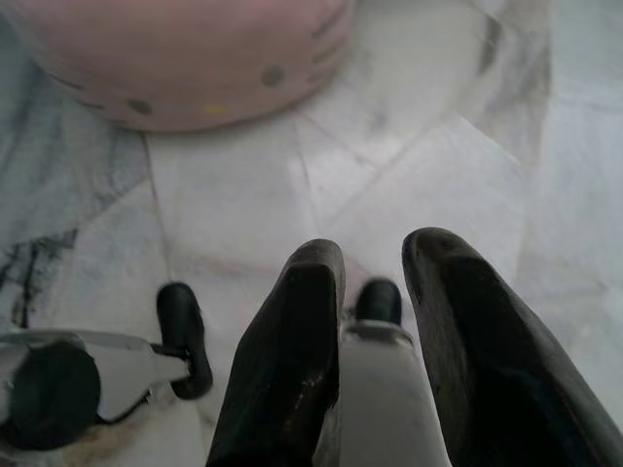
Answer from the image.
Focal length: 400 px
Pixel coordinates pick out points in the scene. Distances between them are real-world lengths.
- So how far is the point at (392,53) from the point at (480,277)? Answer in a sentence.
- The distance is about 675 mm.
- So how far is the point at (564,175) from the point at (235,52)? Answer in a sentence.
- The distance is about 544 mm.
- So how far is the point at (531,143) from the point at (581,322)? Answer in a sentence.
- The distance is about 298 mm.
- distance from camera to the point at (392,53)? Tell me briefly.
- 663 mm from the camera.
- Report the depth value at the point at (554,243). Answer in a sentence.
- The depth is 634 mm.
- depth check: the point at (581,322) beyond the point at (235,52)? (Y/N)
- Y
